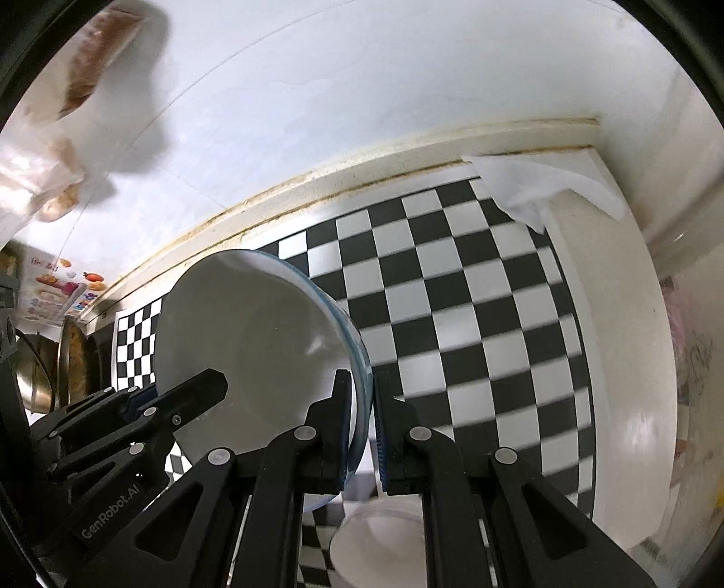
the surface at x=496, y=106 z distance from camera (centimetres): 20.9
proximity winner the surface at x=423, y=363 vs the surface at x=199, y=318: surface at x=199, y=318
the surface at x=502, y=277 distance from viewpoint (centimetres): 24.0
